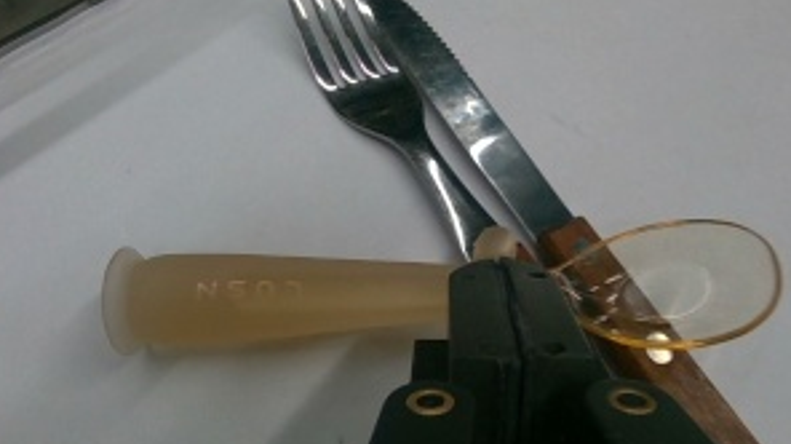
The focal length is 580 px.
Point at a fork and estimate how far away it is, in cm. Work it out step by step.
Location: (370, 92)
Opposite edges: (343, 120), (411, 83)
Span in the image = sqrt((411 - 343)^2 + (120 - 83)^2) = 77 px
Physical span: about 2.2 cm
Distance from the camera = focal length * physical span / span in the image = 580 * 2.2 / 77 = 16.6 cm
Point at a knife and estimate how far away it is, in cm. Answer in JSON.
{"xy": [559, 231], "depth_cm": 13.5}
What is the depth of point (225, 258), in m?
0.117
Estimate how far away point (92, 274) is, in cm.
12.5
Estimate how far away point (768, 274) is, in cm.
14.9
